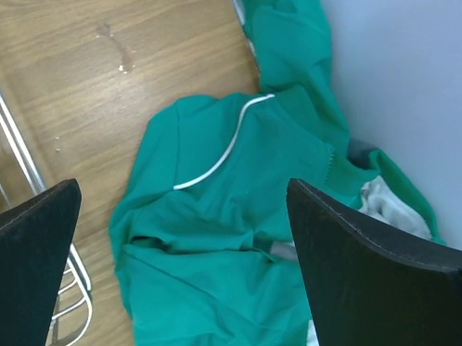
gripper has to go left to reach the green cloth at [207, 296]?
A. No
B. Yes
A
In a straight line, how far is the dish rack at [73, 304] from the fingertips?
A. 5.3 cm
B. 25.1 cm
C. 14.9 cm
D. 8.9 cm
B
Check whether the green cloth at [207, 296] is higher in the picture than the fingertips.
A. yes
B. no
B
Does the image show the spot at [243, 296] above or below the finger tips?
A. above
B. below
B
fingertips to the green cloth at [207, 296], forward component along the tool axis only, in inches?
0.2 in.
